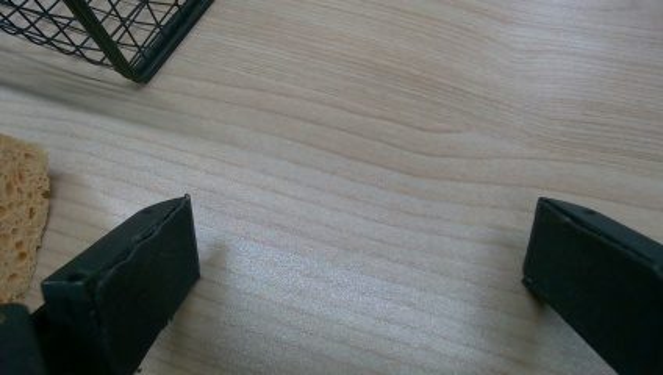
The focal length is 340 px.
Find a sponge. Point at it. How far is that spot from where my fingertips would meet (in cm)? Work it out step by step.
Where the fingertips would meet: at (357, 207), depth ~ 11.2 cm
Sponge: at (19, 211), depth ~ 9.3 cm
Forward = object depth - fingertip depth = 9.3 - 11.2 = -1.9 cm
Right of the fingertips ~ -9.5 cm
Down from the fingertips ~ 0.0 cm
Straight-line distance = sqrt(forward**2 + right**2 + down**2) = sqrt((-1.9)**2 + (-9.5)**2 + 0.0**2) = 9.7 cm
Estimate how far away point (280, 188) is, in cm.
10.7
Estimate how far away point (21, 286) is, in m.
0.091
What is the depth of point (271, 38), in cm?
13.8
